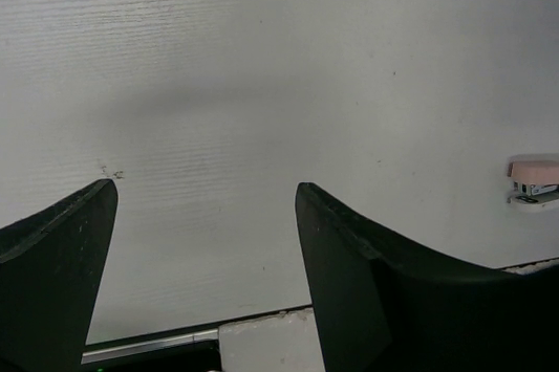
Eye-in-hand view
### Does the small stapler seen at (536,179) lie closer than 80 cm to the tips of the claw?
yes

